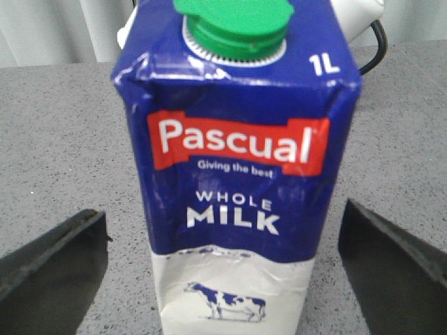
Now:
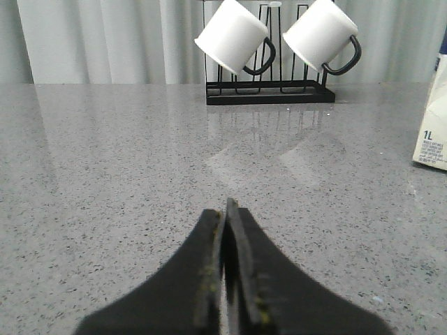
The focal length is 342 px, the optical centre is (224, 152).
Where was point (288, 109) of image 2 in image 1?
hidden
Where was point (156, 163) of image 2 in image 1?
out of view
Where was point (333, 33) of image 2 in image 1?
[348, 25]
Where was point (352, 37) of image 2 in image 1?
[377, 26]
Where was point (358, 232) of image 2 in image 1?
out of view
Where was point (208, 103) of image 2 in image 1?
hidden
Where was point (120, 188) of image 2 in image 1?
out of view
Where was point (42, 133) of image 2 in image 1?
out of view
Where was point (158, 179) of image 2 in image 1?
out of view
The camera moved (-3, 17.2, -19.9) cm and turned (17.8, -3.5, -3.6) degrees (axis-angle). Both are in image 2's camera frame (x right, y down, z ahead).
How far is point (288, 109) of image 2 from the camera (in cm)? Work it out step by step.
Same point in image 1: hidden, so can't triangulate
Depth ≈ 56.7 cm
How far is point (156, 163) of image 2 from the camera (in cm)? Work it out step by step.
Same point in image 1: out of view, so can't triangulate
Depth ≈ 37.7 cm
